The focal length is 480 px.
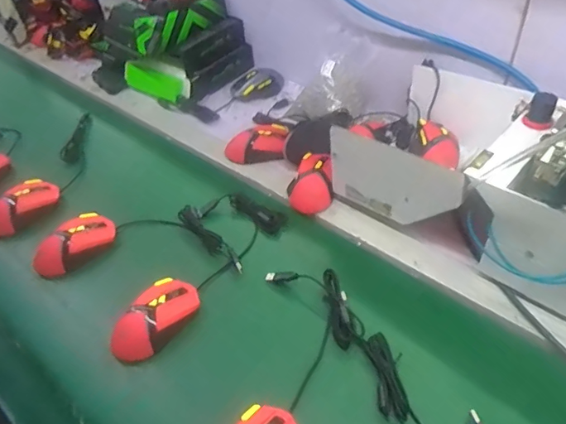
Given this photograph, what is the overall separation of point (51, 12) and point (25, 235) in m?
0.839

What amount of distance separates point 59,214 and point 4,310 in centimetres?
18.7

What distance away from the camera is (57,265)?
734mm

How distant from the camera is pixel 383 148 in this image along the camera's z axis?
0.645 metres

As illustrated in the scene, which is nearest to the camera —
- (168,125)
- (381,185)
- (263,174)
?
(381,185)

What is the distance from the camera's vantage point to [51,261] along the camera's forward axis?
28.81 inches

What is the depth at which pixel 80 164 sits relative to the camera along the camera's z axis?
94.1cm

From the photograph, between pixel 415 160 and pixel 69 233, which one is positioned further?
pixel 69 233

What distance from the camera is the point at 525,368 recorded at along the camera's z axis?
62.7 cm

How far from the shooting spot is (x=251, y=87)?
1010 millimetres

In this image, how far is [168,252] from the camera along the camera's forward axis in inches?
29.25

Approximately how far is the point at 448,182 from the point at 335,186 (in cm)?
19.8

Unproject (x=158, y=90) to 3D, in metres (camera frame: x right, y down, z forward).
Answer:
(-0.271, -0.264, 1.047)

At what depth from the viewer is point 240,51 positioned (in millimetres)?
1068

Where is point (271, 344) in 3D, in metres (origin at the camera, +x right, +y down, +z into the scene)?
(-0.017, 0.202, 0.736)

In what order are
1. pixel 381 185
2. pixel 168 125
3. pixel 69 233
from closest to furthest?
pixel 381 185 < pixel 69 233 < pixel 168 125

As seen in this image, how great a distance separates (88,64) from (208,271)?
77.6cm

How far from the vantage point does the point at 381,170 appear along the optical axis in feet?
2.167

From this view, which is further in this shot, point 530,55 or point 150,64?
point 150,64

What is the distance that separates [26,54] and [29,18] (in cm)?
11.2

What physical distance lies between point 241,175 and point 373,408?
1.493 feet

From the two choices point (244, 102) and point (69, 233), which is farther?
point (244, 102)

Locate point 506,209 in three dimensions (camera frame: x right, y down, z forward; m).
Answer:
(0.253, -0.003, 0.546)
